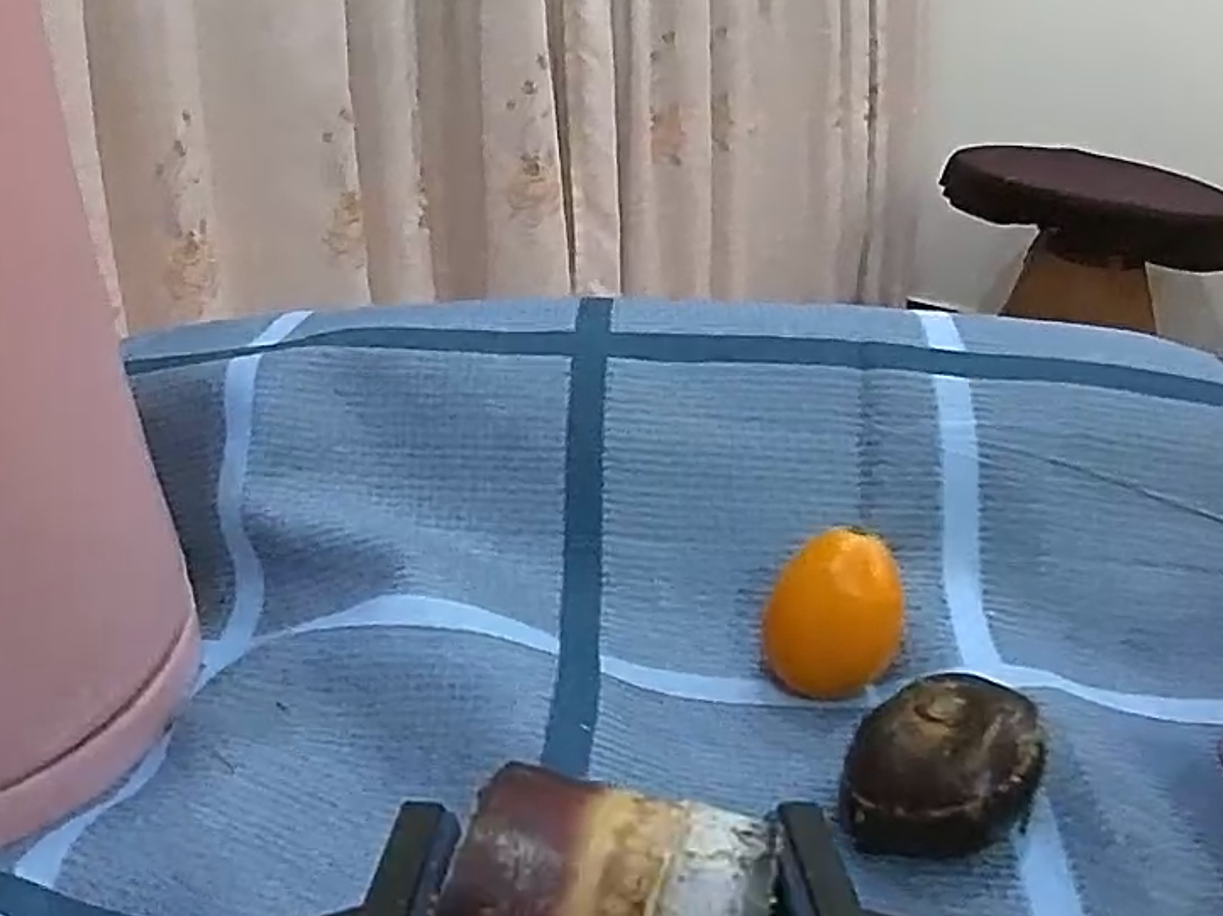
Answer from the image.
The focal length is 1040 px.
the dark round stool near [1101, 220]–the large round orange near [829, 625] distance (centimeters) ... 183.2
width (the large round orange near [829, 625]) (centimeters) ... 3.4
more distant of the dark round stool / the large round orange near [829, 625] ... dark round stool
